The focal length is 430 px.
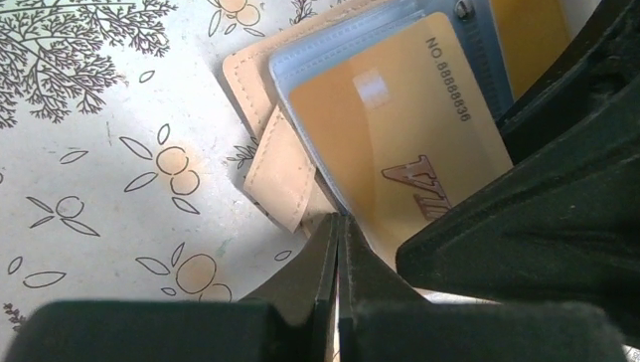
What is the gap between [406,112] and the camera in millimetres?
129

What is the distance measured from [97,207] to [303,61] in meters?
0.077

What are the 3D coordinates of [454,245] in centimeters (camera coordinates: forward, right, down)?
(11.0, 3.5, 1.7)

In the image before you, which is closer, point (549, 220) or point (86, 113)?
point (549, 220)

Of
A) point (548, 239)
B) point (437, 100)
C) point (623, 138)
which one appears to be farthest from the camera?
point (437, 100)

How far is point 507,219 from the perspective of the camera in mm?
100

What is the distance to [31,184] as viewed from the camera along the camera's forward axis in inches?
5.01

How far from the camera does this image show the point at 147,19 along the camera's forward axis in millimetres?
142

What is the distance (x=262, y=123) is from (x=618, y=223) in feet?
0.349

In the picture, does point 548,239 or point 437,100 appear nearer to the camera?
point 548,239

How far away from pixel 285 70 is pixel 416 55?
4.1 centimetres

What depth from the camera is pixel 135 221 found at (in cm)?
13.5

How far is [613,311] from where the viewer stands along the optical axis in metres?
0.101

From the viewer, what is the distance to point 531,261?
0.345 ft

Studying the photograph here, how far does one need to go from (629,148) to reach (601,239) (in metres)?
0.027

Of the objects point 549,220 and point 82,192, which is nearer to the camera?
point 549,220

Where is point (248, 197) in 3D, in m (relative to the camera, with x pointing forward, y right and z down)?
(0.147, -0.024, 0.005)

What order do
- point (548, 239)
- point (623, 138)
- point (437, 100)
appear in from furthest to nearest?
1. point (437, 100)
2. point (548, 239)
3. point (623, 138)

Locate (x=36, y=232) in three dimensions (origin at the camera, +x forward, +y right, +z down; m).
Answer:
(0.127, -0.081, 0.015)

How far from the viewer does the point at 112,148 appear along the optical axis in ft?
0.443

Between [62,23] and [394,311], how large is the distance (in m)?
0.144

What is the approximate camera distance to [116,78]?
0.450ft
